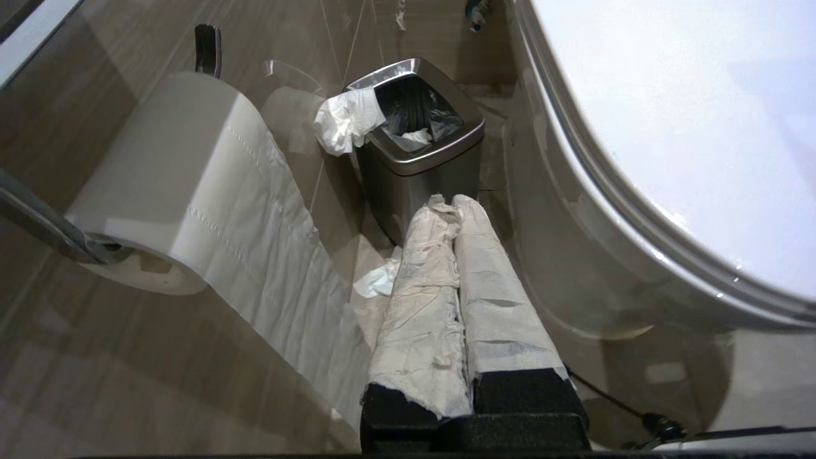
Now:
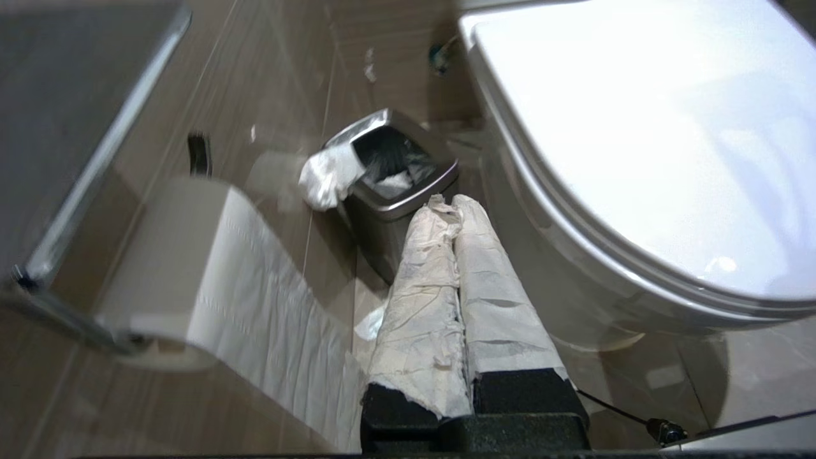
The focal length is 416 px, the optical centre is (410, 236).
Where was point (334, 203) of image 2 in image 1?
[349, 149]
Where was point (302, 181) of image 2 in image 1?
[318, 121]
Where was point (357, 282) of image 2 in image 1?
[361, 238]
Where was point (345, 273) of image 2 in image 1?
[350, 227]
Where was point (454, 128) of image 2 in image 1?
[480, 92]
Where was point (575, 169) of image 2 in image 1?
[619, 138]
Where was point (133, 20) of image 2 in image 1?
out of view
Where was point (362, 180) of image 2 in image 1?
[381, 128]
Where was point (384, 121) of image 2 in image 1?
[411, 70]
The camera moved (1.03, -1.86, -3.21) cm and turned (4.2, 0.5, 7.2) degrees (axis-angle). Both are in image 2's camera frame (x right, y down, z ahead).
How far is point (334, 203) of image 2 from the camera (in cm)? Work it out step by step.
In image 1: (349, 149)
Lens distortion: small
Corrected for the turn = (349, 149) rotated by (-4.2, -0.5, -7.2) degrees = (338, 189)
Shift in y = 189 - 203 = -14 px
Pixels from centre = 189 - 236 = -47 px
Depth = (focal length · move down - pixels from centre · move ahead) / shift = (416 · (-1.86) - (-47) · (-3.21)) / (-14) = (-773.76 - 150.87) / (-14) = -924.63 / (-14) = 66.0 cm
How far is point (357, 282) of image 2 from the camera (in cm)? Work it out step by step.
In image 1: (361, 238)
Lens distortion: small
Corrected for the turn = (361, 238) rotated by (-4.2, -0.5, -7.2) degrees = (360, 275)
Shift in y = 275 - 282 = -7 px, too small to triangulate
Depth by eye ≈ 91.8 cm
